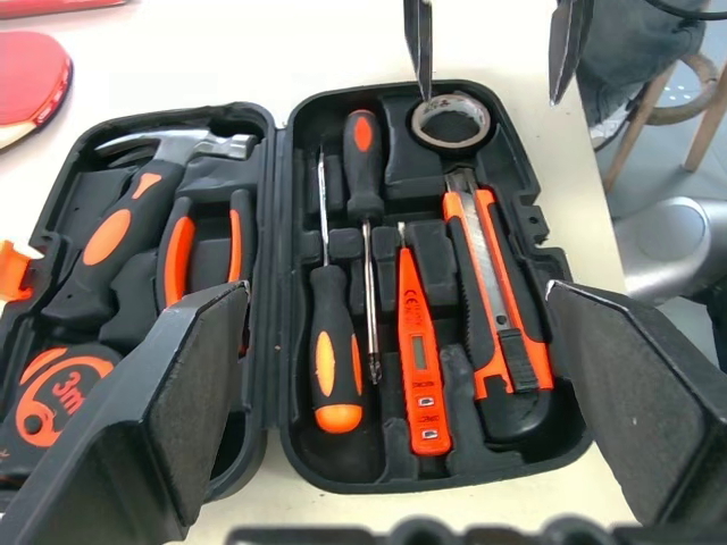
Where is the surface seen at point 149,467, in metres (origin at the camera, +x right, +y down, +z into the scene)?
(-0.030, 0.026, 0.061)

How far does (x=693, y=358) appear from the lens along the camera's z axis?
6.6cm

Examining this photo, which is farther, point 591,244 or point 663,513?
point 591,244

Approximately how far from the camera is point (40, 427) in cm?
18.6

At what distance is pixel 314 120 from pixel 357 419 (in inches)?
7.18

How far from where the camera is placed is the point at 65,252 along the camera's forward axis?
24.4 centimetres

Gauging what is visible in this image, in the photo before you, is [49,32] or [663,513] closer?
[663,513]

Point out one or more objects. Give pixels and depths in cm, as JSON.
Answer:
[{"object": "orange pointed tester", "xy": [419, 362], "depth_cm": 20.2}, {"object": "hammer", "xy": [126, 221], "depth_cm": 24.2}, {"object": "utility knife", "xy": [500, 330], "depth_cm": 21.0}, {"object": "orange latch", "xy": [13, 273], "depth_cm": 22.9}, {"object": "tape measure", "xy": [44, 393], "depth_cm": 19.5}]

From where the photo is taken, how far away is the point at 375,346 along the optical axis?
0.210 m

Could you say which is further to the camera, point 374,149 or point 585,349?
point 374,149

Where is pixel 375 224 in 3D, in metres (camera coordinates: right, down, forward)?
(0.007, -0.028, 0.245)

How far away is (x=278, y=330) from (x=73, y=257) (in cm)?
13.1

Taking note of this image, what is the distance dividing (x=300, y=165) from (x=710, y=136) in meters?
1.202

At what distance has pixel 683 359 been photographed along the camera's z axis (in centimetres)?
6.6

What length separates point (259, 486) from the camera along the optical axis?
203 mm

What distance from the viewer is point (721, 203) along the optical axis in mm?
381

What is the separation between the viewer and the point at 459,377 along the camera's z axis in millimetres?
201

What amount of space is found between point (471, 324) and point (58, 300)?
0.207 meters
